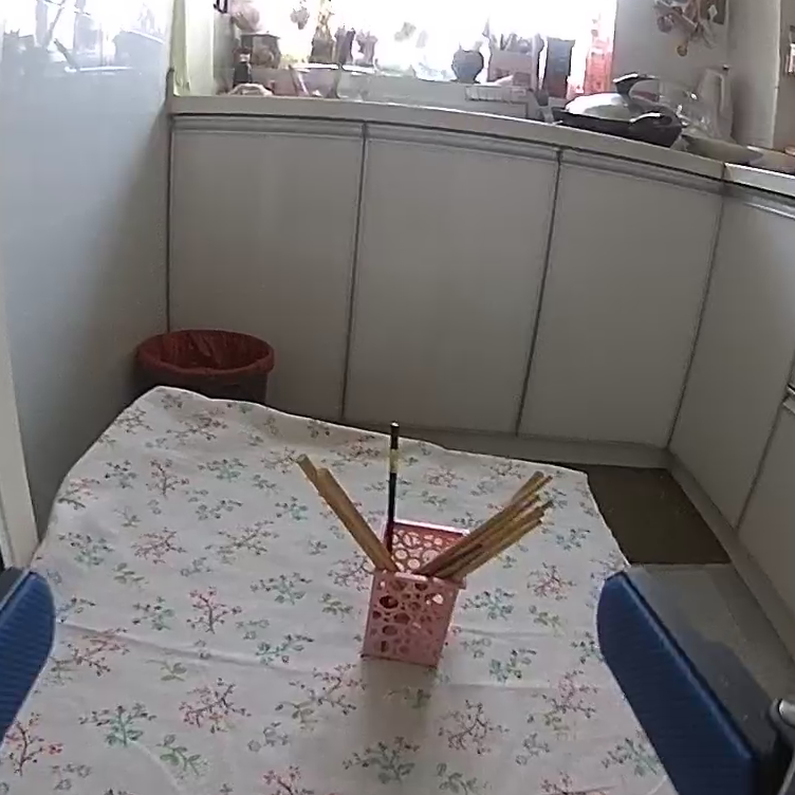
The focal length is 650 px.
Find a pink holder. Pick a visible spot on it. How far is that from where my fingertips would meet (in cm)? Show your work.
Where the fingertips would meet: at (325, 566), depth: about 13.1 cm
Pink holder: at (407, 625), depth: about 50.8 cm
Forward = object depth - fingertip depth = 50.8 - 13.1 = 37.7 cm
Right of the fingertips: about 6.6 cm
Down from the fingertips: about 15.3 cm
Distance = sqrt(forward^2 + right^2 + down^2) = sqrt(37.7^2 + 6.6^2 + 15.3^2) = 41.2 cm
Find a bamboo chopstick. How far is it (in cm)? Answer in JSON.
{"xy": [319, 477], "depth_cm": 43.6}
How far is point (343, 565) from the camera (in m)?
0.64
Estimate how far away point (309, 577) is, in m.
0.62
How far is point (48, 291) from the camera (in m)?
0.81
